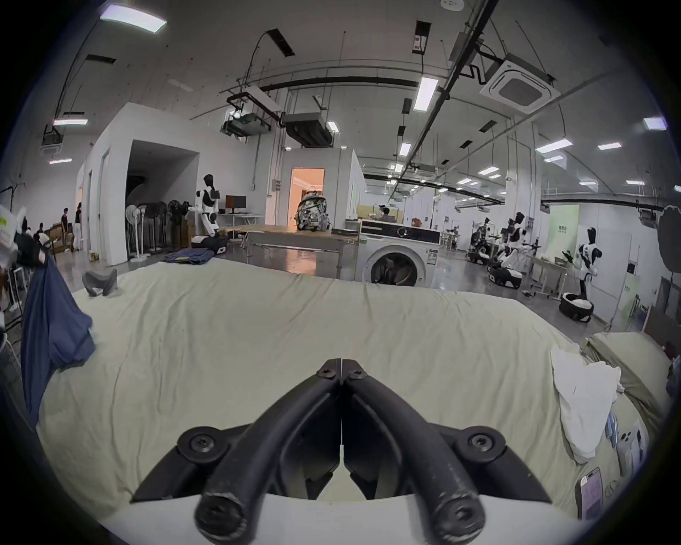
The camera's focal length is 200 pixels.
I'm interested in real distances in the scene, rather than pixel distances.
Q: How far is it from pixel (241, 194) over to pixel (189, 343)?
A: approx. 20.6 feet
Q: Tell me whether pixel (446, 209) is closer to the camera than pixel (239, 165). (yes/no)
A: no
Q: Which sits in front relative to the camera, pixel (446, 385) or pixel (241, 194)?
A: pixel (446, 385)
